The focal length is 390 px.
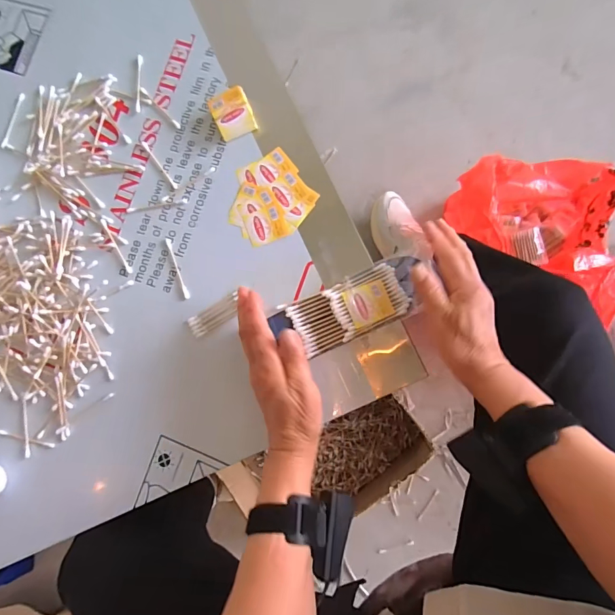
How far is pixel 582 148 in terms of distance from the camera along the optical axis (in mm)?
827

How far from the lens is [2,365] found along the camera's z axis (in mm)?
454

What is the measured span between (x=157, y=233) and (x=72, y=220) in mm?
107

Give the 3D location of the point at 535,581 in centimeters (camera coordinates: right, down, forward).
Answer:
(19.1, 22.9, 32.9)

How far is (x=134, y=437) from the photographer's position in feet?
1.423

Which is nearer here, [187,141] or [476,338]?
[476,338]

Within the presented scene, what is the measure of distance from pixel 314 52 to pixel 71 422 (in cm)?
94.1

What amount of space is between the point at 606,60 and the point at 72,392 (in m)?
1.204

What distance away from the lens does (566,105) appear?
840 millimetres

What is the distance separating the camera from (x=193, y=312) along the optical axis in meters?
0.437

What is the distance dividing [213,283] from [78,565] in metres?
0.343

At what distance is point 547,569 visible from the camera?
1.065 feet

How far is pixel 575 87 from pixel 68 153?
38.78 inches

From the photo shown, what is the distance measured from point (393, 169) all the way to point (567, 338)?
0.622m

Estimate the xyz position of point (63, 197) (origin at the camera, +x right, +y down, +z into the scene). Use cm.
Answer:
(-29.1, -13.1, 47.0)

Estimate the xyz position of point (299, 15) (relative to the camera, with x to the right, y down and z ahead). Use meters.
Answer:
(-0.020, -0.713, 0.963)

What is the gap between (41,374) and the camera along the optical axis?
0.443 meters

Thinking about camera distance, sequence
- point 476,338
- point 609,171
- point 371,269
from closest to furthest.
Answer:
point 476,338
point 371,269
point 609,171

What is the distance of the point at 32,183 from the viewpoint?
477 mm

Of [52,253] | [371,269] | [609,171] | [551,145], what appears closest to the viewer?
[371,269]

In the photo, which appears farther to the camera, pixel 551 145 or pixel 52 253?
pixel 551 145

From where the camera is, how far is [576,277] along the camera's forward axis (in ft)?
2.160

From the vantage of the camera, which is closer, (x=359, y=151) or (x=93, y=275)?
(x=93, y=275)
